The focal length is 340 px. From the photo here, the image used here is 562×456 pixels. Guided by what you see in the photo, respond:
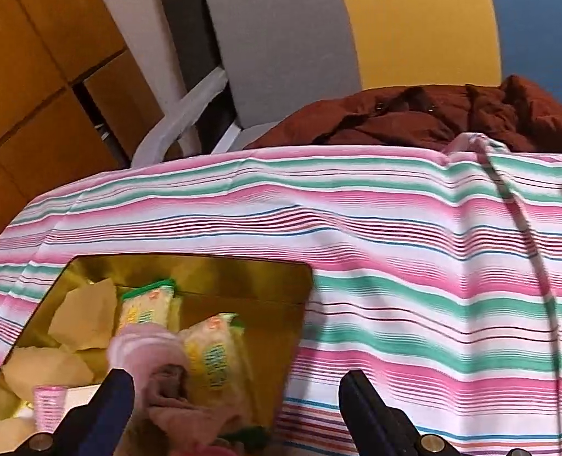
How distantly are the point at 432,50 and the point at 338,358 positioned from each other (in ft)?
2.58

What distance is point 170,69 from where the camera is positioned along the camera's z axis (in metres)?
1.22

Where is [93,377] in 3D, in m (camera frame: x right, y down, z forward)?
(-0.166, 0.130, 0.246)

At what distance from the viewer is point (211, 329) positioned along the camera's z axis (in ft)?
0.77

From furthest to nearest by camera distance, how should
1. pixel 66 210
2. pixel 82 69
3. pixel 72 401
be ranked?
pixel 82 69 → pixel 66 210 → pixel 72 401

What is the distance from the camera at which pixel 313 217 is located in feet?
1.03

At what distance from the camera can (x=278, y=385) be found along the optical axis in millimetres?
213

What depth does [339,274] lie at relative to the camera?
26.2 cm

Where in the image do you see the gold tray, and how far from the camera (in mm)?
(248, 278), 251 mm

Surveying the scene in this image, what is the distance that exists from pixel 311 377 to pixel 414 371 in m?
0.07

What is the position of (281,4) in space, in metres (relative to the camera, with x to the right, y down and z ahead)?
(0.023, -0.589, 0.741)

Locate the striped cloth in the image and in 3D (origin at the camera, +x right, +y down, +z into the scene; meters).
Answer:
(402, 294), at (0.090, 0.046, 0.234)

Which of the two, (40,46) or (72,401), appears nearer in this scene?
(72,401)

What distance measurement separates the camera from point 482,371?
18.3 centimetres

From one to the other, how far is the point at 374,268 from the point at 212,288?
13.5cm

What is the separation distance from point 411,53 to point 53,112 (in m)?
1.02

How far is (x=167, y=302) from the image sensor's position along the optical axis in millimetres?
281

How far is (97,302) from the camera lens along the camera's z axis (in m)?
0.28

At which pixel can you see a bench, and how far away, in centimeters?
(430, 294), 23.4 centimeters

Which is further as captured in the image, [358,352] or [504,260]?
[504,260]

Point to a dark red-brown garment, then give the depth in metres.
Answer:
[446,119], 0.535 metres

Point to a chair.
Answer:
(402, 9)
